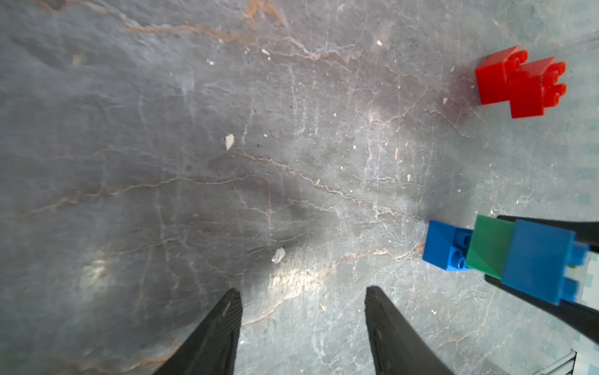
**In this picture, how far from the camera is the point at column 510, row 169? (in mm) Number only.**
232

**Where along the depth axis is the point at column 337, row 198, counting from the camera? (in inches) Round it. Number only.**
5

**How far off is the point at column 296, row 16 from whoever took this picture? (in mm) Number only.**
103

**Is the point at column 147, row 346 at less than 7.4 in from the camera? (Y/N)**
Y.

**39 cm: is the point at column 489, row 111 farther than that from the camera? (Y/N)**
N.

